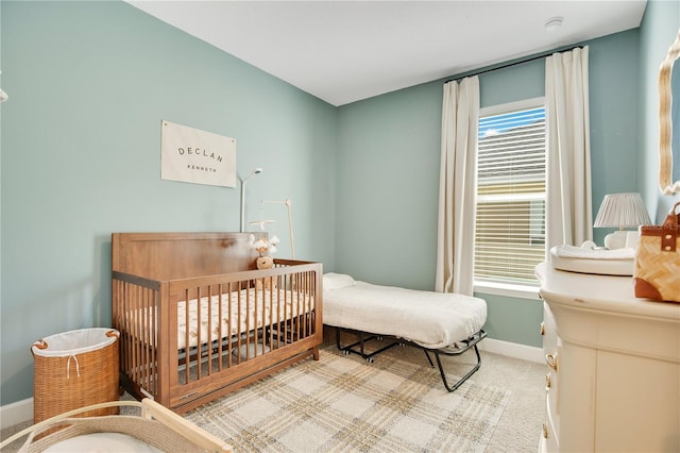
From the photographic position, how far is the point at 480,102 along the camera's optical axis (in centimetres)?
302

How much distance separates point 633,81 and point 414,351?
266 centimetres

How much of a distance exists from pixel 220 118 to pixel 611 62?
122 inches

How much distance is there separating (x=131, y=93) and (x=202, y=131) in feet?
1.73

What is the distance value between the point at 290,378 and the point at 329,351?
23.6 inches

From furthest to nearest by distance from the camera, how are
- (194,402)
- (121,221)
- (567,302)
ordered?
(121,221), (194,402), (567,302)

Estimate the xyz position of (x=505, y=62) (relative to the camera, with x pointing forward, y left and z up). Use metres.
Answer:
(2.88, -1.47, 1.46)

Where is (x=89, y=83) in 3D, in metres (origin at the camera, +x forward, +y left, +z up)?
(2.04, 1.58, 0.90)

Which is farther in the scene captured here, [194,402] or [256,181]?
[256,181]

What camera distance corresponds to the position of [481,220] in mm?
3090

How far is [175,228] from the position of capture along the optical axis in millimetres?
2490

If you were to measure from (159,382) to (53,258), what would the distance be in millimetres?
999

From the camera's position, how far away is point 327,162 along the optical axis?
12.9ft

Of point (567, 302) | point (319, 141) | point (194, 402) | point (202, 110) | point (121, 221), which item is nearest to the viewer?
point (567, 302)

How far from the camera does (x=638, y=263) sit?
2.22ft

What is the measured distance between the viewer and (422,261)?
3350 mm

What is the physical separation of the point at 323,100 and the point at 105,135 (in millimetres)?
2364

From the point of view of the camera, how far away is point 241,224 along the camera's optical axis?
2957 mm

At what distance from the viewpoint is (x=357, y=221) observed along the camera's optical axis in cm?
385

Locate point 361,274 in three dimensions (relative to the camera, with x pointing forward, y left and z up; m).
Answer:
(3.81, -0.26, -0.57)

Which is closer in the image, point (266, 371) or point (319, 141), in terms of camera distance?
point (266, 371)

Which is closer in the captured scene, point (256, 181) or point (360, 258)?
point (256, 181)

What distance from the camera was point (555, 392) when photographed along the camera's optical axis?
0.93 m
